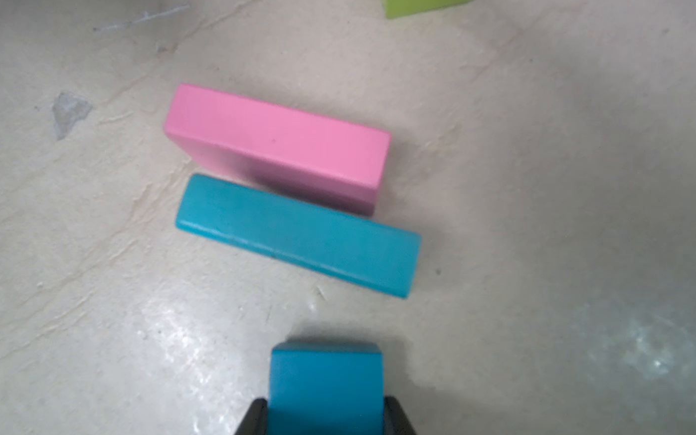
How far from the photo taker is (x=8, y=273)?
11.1 cm

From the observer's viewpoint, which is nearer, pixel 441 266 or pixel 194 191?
pixel 194 191

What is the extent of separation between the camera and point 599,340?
10.0cm

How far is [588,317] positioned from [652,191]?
0.136 feet

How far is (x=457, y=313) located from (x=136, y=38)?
0.491ft

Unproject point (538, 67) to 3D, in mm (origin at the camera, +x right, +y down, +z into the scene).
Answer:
(63, -46, 118)

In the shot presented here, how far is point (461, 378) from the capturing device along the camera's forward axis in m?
0.099

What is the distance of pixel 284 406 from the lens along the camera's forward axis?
0.279ft

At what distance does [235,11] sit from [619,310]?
159 millimetres

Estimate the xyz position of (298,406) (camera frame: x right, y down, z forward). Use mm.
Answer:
(-13, 46, 85)

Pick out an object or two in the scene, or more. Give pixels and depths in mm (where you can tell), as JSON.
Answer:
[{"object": "small teal block", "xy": [324, 400], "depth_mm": 85}, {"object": "long teal block", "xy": [300, 241]}, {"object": "pink block", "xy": [279, 141], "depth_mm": 89}]

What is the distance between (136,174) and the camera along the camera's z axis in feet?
0.382

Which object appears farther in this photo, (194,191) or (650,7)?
(650,7)

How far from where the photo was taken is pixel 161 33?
0.420 feet

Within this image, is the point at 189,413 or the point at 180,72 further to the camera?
the point at 180,72

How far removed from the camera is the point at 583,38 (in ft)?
0.392

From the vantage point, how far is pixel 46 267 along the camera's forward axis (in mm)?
111

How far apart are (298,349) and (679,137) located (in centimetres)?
13.0
